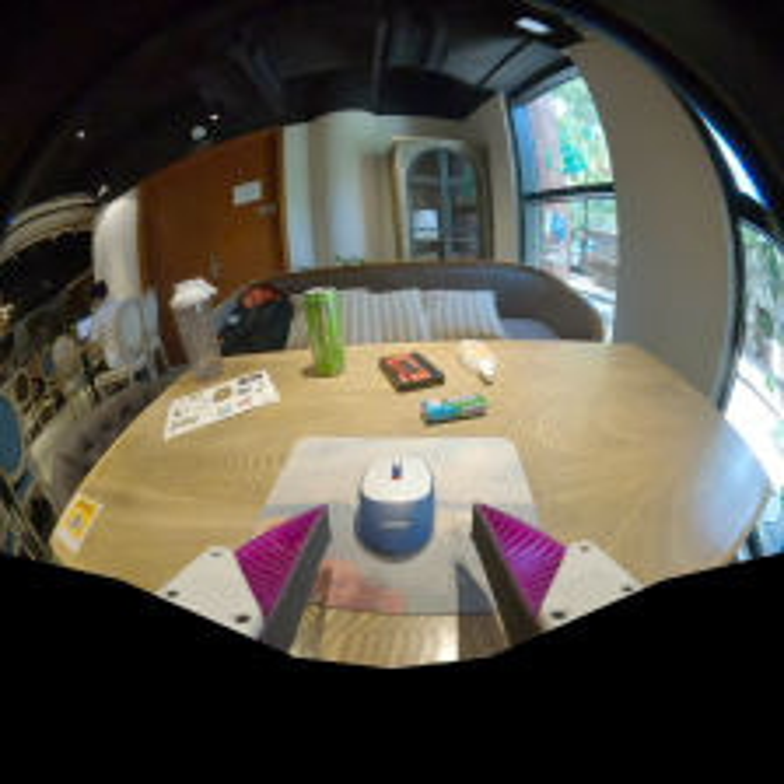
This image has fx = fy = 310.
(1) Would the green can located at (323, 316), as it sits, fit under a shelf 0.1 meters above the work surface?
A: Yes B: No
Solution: B
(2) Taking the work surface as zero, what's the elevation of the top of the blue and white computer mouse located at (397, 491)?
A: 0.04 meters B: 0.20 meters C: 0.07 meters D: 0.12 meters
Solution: A
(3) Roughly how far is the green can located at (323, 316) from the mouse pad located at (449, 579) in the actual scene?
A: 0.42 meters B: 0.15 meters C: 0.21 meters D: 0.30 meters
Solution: A
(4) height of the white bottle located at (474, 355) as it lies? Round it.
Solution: 0.02 meters
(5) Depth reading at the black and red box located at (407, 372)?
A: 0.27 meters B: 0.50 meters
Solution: B
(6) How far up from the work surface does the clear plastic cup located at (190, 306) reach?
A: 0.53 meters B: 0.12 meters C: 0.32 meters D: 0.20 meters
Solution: D
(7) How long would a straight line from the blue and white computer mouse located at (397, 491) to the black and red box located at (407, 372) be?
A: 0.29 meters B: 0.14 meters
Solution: A
